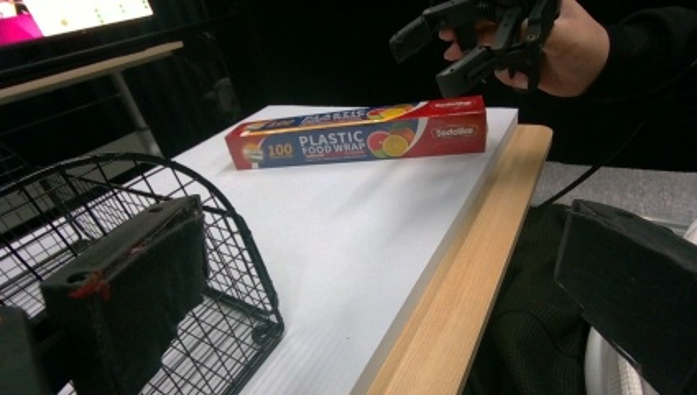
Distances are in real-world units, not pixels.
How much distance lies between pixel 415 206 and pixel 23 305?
38.9 cm

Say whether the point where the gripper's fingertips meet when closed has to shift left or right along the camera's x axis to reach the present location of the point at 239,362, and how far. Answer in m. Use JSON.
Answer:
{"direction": "left", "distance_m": 0.082}

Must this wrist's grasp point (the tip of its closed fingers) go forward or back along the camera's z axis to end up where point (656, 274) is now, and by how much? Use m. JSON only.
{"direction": "back", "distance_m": 0.047}

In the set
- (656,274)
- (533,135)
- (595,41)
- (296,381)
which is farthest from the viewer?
(533,135)

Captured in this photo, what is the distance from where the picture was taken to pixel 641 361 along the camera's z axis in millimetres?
71

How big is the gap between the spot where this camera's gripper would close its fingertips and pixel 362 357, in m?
0.149

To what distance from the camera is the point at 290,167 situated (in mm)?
497

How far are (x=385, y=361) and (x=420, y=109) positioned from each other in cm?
30.6

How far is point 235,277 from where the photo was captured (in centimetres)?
31.7

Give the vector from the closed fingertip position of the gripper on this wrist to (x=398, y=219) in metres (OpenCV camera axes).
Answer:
(0.039, 0.014, 0.234)

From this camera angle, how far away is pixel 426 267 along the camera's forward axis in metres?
0.290

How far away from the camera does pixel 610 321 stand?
7.7cm

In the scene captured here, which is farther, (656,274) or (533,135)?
(533,135)

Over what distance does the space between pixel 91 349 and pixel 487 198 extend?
0.368 m

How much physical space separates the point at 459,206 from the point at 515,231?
54 mm

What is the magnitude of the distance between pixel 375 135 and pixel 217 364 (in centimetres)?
30.6

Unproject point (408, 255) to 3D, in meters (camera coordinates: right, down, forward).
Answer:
(0.050, 0.049, 0.302)

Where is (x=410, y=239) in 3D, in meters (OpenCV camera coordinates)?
(0.055, 0.037, 0.319)

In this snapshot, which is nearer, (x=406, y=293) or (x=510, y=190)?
(x=406, y=293)

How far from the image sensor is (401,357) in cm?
24.1

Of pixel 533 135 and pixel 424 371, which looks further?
pixel 533 135

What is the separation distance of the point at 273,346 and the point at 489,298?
0.161m

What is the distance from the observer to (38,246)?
42.9 cm

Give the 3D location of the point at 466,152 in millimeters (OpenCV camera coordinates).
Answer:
(142, -55, 433)

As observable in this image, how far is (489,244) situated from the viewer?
1.036 ft

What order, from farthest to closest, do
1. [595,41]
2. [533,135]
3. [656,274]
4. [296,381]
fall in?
[533,135] > [595,41] > [296,381] > [656,274]

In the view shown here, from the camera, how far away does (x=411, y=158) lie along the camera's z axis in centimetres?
45.1
